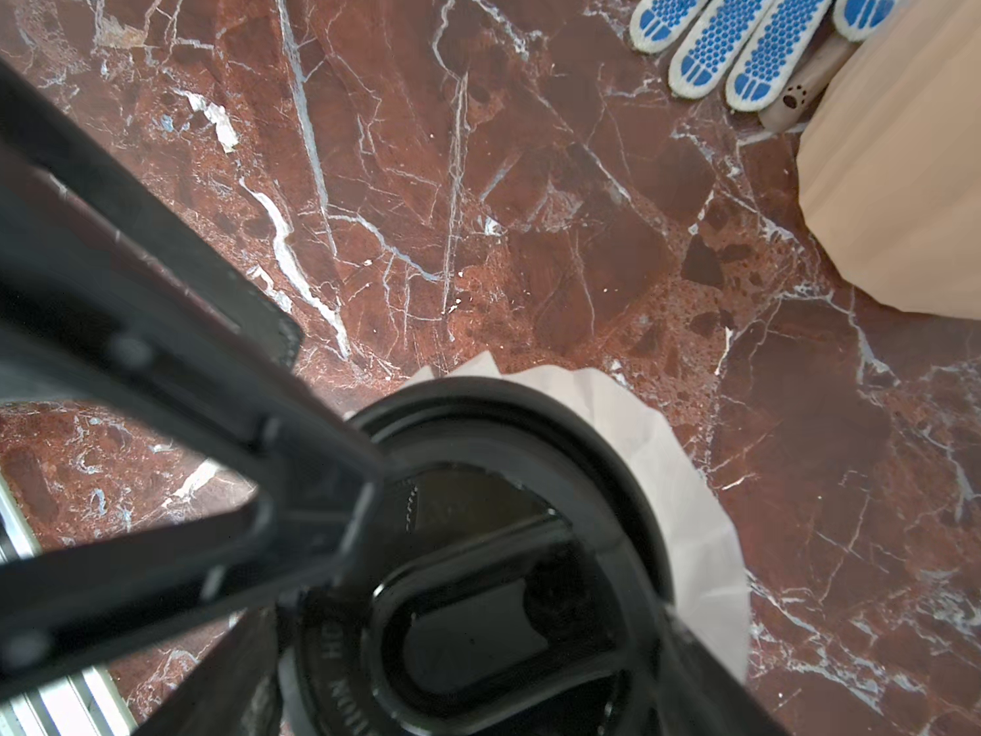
From the camera's point of view, which way should the gripper move to reach the blue-dotted work glove, left or right?
Right.
Which way should the gripper drift, right or left, to bump into the ribbed peach flower pot @ (964, 193)?
Right.
